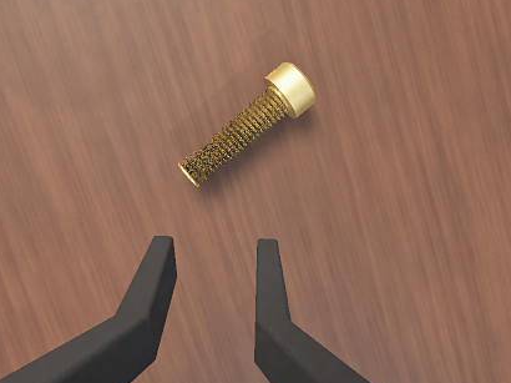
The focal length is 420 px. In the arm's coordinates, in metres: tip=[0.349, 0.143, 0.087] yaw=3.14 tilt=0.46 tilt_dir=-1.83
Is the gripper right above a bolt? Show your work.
Bolt: at (253, 120)
Where the gripper would land: (212, 220)
Offset right in the picture ≈ 0.014 m
Offset up in the picture ≈ 0.039 m
Picture right, in the arm's axes = (cos(yaw), sin(yaw)) = (cos(3.14), sin(3.14)) = (-1.000, 0.002)
Picture up, in the arm's axes = (-sin(yaw), cos(yaw)) = (-0.002, -1.000)
Move = offset right × picture right + offset up × picture up = 0.014 × (-1.000, 0.002) + 0.039 × (-0.002, -1.000) = (-0.014, -0.039) m
Goal = tip + move = (0.349, 0.143) + (-0.014, -0.039) = (0.335, 0.104) m
Length of the move = √((-0.014)² + (-0.039)²) = 0.041 m
Lined up (within 0.02 m)? 0.041 ≥ 0.02, so no
